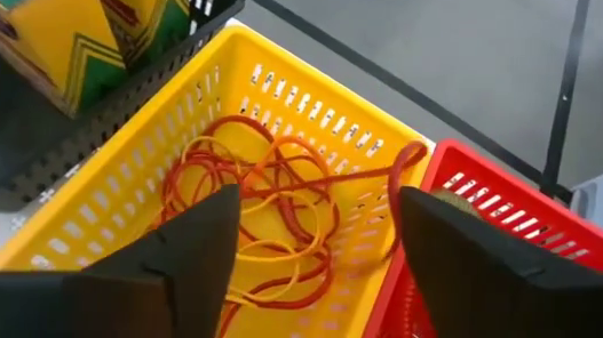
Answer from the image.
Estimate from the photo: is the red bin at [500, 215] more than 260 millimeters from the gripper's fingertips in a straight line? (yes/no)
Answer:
No
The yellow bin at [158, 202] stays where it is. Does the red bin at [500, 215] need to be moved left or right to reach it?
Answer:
Left
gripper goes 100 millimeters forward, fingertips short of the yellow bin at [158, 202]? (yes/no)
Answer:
No
